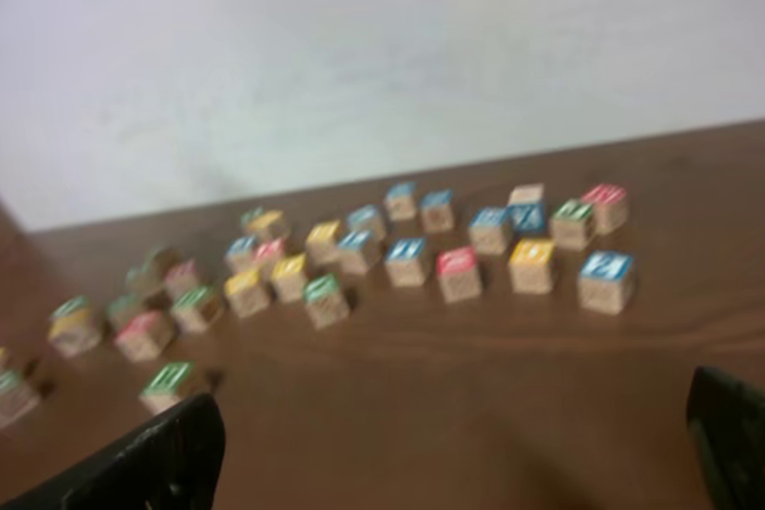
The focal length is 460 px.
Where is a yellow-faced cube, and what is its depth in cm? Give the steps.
Location: (531, 264)
Edges: (531, 240), (531, 292)
Size in pixels = 292 − 240 = 52 px
Physical size ≈ 4.2 cm
Depth = focal length × physical size ÷ size in pixels = 460 × 4.2 ÷ 52 = 37.2 cm
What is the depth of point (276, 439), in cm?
31.1
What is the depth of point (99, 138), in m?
0.724
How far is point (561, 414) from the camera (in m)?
0.274
